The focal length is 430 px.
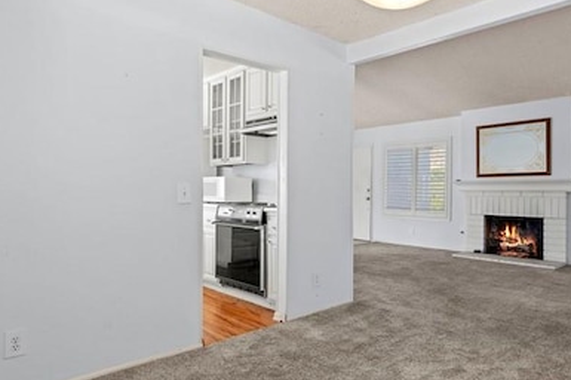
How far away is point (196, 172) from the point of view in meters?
2.94

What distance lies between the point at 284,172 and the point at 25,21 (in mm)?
1920

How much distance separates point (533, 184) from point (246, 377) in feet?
17.4

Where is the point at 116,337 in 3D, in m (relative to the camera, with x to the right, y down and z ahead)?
(-0.99, 0.88, 2.62)

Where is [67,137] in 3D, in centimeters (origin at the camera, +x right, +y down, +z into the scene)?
(-118, -28, 245)

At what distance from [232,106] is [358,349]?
3109 millimetres

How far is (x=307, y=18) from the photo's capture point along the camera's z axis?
3421mm

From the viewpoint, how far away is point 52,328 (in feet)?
7.86

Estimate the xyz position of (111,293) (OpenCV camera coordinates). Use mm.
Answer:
(-1011, 609, 2608)

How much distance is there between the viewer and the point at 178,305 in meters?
2.88

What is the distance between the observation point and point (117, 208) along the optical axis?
263 cm

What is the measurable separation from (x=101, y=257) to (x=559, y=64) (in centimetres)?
527

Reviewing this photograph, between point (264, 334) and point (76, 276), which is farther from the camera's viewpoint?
point (264, 334)

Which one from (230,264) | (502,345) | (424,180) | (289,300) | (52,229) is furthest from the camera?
(424,180)

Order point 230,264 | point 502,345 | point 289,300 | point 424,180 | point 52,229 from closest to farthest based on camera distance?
point 52,229, point 502,345, point 289,300, point 230,264, point 424,180

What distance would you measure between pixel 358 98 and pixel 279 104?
3865 millimetres

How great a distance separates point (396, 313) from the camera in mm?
3643

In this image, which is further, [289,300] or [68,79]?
[289,300]

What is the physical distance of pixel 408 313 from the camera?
3639 mm

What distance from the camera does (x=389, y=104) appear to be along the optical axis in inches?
282

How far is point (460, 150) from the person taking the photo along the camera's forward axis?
705 cm

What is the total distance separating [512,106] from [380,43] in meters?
3.65

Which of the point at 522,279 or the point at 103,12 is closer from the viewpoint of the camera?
the point at 103,12
